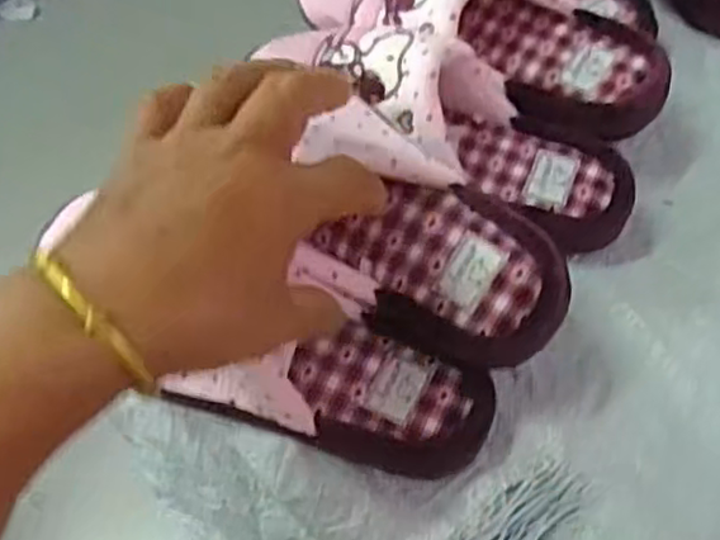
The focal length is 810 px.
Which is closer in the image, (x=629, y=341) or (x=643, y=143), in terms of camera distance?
(x=629, y=341)

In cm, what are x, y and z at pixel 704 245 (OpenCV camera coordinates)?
(21.0, -1.5, 47.8)

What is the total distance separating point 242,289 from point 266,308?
0.053ft

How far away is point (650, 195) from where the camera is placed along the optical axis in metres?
0.50

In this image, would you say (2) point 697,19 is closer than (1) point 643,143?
No

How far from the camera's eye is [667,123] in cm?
52.5

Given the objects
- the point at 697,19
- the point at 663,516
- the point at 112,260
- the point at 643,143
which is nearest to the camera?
the point at 112,260

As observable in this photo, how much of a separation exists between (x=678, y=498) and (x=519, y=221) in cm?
16.6

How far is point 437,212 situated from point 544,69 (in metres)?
0.14

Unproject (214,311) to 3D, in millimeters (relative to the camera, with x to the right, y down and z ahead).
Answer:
(-49, 16, 290)

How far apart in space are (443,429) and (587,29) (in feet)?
0.89

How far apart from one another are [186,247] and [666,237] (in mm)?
309

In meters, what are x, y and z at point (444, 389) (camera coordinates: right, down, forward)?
(0.043, 0.061, 0.403)

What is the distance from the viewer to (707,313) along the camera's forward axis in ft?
1.48

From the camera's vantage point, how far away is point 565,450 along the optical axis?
403 mm

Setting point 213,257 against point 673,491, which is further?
point 673,491

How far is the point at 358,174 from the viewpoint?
35.4 centimetres

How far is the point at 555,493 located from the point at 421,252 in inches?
5.52

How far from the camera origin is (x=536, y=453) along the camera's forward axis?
402 millimetres

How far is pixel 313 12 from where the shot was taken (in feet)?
1.82

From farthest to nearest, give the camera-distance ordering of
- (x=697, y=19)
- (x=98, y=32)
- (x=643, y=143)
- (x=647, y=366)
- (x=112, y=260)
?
(x=98, y=32)
(x=697, y=19)
(x=643, y=143)
(x=647, y=366)
(x=112, y=260)

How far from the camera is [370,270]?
42.1 centimetres

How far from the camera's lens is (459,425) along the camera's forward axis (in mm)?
396
